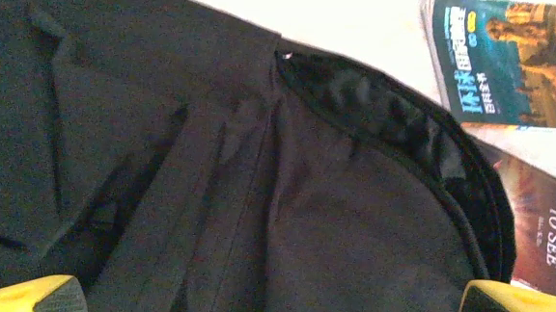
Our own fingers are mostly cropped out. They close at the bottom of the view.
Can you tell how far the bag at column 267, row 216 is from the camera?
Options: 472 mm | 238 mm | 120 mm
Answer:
238 mm
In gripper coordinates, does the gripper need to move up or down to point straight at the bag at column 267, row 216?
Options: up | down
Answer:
down
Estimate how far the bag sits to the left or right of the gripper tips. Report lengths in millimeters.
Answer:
left 2 mm
